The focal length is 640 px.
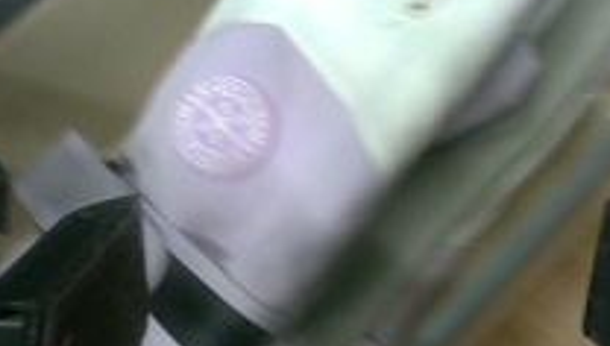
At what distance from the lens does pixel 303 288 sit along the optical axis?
0.534 feet

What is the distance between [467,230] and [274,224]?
6.0cm

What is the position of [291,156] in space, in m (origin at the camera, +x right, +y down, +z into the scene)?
(-0.004, -0.004, 0.178)

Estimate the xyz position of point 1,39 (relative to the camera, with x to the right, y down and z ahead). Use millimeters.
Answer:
(-110, -48, 234)

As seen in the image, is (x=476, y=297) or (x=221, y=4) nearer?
(x=476, y=297)

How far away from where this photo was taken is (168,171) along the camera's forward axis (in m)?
0.18

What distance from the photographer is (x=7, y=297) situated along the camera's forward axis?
2.68 inches

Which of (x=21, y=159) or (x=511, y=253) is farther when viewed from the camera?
(x=21, y=159)

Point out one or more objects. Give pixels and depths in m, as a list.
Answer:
- glove (300, 109): 0.180 m

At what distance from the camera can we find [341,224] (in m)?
0.16

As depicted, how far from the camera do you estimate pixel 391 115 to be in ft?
0.55

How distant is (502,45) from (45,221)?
0.462 feet

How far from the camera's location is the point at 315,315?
18.6 centimetres

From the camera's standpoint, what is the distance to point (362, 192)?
0.16 metres

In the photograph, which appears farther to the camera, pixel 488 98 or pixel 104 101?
pixel 104 101

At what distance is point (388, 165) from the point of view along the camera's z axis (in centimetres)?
16.4

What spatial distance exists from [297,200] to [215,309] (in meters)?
0.04

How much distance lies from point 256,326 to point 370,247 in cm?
4.9
